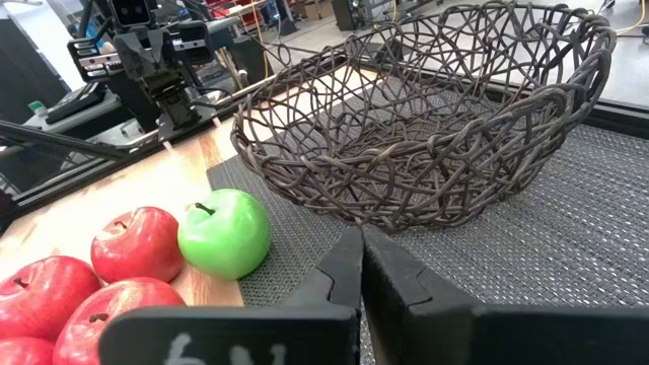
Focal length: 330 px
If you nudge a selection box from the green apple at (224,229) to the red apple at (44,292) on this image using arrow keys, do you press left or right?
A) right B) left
B
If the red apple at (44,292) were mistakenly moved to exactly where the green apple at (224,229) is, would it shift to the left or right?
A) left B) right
B
